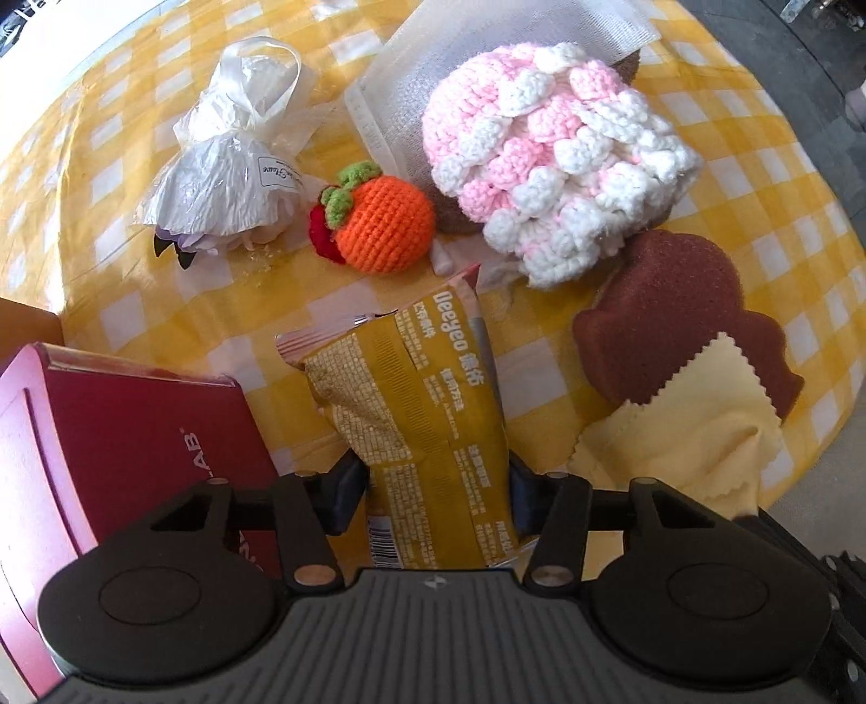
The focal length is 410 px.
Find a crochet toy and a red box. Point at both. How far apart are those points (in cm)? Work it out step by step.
Crochet toy: pixel (374, 223), depth ≈ 14.6 cm
Red box: pixel (100, 438), depth ≈ 7.4 cm
Gap in the image plane ≈ 9.3 cm
Depth gap = 14.6 − 7.4 = 7.2 cm
Distance = √(gap in the image plane² + depth gap²) = √(9.3² + 7.2²) = 11.8 cm
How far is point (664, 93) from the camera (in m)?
0.192
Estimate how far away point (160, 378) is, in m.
0.112
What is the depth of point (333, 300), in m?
0.178
